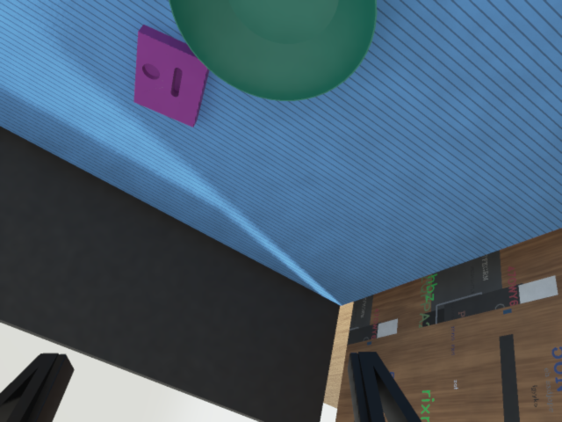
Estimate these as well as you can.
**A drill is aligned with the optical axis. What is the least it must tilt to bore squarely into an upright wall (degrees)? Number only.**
35

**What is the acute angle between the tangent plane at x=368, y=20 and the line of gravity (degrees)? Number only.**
31

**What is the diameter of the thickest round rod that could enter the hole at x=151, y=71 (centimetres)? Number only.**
2.2

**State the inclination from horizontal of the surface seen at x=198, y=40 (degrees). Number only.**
61

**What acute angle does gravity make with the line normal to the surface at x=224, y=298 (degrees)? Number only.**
90

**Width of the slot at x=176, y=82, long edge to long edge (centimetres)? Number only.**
1.0

